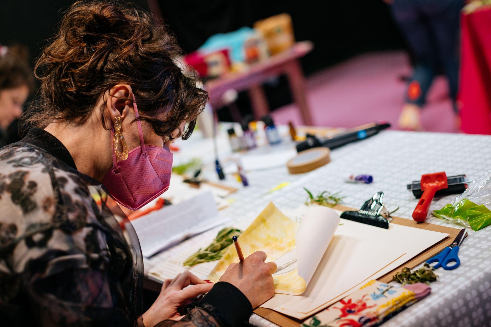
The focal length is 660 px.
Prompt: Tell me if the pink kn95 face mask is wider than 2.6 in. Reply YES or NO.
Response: YES.

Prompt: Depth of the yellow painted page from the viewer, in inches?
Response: Approximately 40.1 in.

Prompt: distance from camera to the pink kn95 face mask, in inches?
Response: 38.3 in from the camera.

